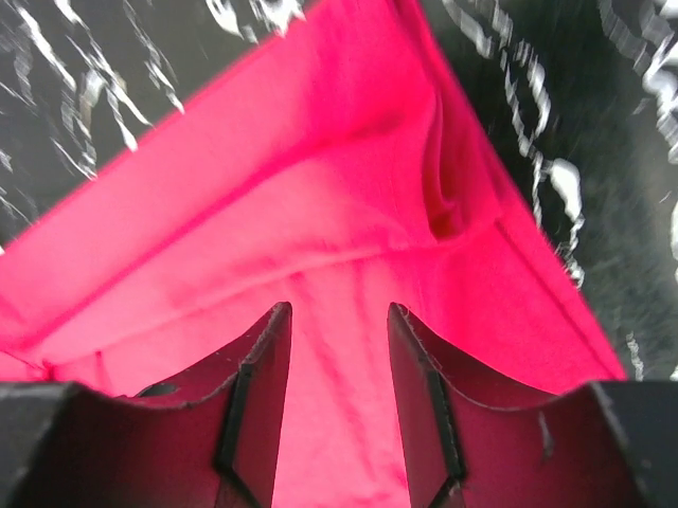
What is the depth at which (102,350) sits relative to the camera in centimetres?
34.1

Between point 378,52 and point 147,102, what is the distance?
150mm

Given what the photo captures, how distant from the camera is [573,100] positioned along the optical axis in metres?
0.174

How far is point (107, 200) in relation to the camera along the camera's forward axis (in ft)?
0.939

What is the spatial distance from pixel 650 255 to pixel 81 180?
0.346 meters

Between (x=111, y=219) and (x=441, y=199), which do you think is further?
(x=111, y=219)

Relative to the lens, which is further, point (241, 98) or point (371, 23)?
point (241, 98)

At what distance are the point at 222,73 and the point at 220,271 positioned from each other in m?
0.117

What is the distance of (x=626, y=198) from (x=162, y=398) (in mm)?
194

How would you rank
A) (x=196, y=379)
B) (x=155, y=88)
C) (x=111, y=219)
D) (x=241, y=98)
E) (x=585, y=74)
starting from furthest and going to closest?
(x=111, y=219) > (x=155, y=88) > (x=241, y=98) > (x=585, y=74) > (x=196, y=379)

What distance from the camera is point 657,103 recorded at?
16.4cm

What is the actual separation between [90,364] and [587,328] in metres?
0.372

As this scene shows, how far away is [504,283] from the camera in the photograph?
20.4 centimetres

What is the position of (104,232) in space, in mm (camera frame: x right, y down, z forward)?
(-172, -19, 296)

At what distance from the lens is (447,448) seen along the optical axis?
0.226 feet

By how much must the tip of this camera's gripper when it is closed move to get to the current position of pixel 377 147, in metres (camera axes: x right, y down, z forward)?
(0.018, -0.073, 0.051)

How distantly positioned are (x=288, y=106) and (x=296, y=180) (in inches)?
1.51

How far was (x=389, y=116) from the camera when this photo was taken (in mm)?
197

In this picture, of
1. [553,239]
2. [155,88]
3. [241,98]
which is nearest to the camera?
[553,239]

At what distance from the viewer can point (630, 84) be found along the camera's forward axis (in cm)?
16.6

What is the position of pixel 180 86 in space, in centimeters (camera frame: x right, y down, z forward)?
(-9.5, -10.1, 24.1)

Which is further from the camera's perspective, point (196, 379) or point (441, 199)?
point (441, 199)

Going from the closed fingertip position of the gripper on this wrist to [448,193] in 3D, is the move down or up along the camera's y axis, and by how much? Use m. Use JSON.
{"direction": "up", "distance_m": 0.051}

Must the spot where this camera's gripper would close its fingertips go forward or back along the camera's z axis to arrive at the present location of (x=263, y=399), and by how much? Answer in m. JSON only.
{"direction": "back", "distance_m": 0.051}

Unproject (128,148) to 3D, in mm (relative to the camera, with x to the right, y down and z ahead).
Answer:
(-140, -72, 269)

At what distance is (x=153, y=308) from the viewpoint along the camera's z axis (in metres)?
0.293

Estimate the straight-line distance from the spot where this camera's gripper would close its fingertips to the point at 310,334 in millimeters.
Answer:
114
